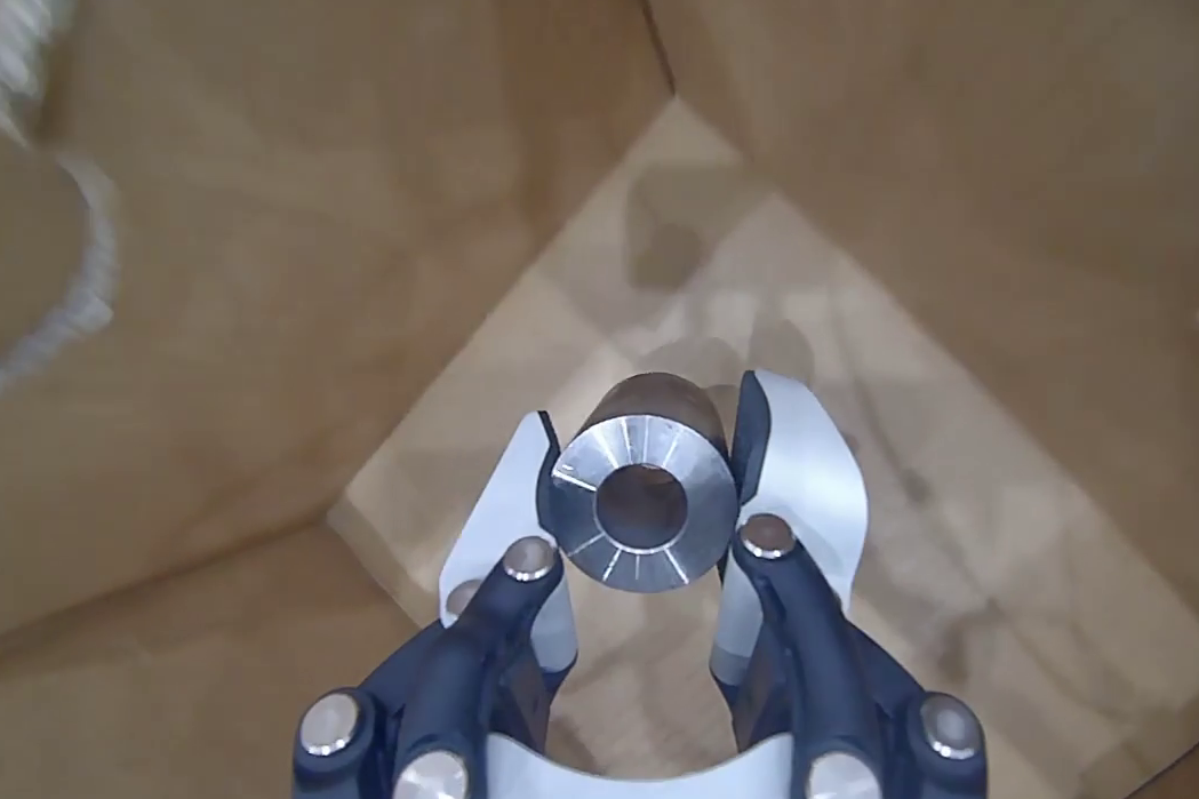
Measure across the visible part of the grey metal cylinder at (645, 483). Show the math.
Actual size ≈ 3.3 cm
Opposite edges: (551, 504), (728, 466)
Apparent size = √((728 - 551)² + (504 - 466)²) = 181 px
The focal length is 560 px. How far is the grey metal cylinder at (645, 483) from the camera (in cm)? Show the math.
Depth = focal length · actual size / apparent size = 560 · 3.3 / 181 = 10.2 cm
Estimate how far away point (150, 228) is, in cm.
8.8
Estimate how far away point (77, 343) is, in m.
0.09
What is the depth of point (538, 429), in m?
0.11
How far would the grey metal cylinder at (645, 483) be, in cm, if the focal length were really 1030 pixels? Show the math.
Depth = focal length · actual size / apparent size = 1030 · 3.3 / 181 = 18.8 cm
